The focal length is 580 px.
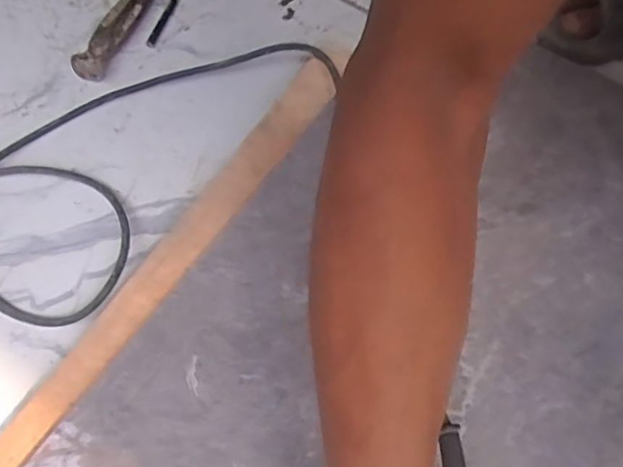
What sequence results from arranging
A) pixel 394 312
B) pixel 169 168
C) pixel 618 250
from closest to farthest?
pixel 394 312, pixel 618 250, pixel 169 168

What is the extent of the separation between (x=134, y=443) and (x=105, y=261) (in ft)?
0.484

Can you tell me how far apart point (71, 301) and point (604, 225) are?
40.8 cm

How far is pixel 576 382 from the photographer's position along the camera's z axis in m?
0.392

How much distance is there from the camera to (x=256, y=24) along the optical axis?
56.4cm

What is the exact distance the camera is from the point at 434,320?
0.244 metres

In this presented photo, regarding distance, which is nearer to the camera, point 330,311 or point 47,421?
point 330,311

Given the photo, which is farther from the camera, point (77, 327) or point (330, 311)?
point (77, 327)

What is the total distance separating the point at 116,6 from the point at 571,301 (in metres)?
0.476

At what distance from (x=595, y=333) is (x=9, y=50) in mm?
561

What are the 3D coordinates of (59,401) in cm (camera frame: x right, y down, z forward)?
(-17.6, 11.7, 40.5)

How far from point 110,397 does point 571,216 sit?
1.172ft

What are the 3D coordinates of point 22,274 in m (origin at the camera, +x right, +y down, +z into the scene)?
(-0.231, 0.033, 0.459)

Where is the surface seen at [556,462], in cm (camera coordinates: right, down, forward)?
(15.3, 14.3, 37.5)

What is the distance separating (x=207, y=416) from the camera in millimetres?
391

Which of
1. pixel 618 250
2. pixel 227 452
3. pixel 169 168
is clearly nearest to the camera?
pixel 227 452

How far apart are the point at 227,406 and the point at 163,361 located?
0.055 meters

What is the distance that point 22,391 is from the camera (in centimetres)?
42.7

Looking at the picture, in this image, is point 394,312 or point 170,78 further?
point 170,78

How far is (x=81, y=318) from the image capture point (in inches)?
17.12

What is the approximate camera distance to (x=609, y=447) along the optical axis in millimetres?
376

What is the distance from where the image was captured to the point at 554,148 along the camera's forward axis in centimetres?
46.5

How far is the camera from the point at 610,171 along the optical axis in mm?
455
